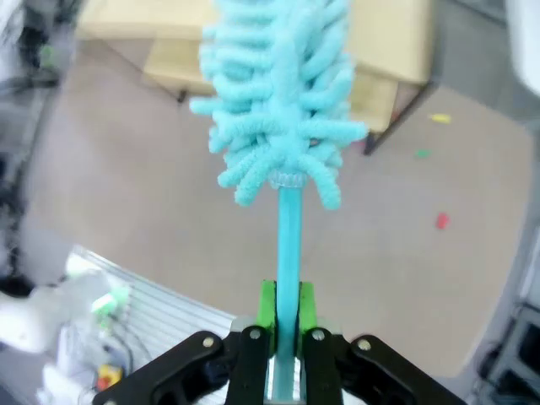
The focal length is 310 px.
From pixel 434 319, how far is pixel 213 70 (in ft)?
1.941

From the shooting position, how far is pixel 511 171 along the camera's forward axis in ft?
1.513

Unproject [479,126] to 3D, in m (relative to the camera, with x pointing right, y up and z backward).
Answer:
(0.415, 0.163, -0.477)

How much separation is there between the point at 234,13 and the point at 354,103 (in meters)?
0.315

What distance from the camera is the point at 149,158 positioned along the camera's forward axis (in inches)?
26.17

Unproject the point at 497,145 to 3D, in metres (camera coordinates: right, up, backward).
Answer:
(0.452, 0.128, -0.468)

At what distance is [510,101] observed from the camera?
1.031 m

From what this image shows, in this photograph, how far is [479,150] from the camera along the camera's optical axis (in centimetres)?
48.0

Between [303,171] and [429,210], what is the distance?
483 mm

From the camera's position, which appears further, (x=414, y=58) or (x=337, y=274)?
(x=337, y=274)

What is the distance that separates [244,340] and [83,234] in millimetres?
785

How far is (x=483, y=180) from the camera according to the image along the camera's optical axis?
1.576 feet

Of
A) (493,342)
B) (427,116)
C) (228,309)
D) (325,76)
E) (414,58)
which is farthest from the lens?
(493,342)

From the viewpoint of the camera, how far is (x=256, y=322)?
0.122 metres

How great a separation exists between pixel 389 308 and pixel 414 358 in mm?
130

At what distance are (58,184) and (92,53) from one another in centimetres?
39.3

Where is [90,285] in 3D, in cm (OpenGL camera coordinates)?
(-47.2, -20.2, -73.3)

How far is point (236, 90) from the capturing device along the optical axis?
12.0cm

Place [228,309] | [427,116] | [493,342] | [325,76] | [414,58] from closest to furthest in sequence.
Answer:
1. [325,76]
2. [414,58]
3. [427,116]
4. [228,309]
5. [493,342]

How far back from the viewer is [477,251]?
48.9cm

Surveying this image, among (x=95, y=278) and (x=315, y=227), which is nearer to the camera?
(x=315, y=227)

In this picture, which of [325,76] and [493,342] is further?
[493,342]

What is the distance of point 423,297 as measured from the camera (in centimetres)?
52.0
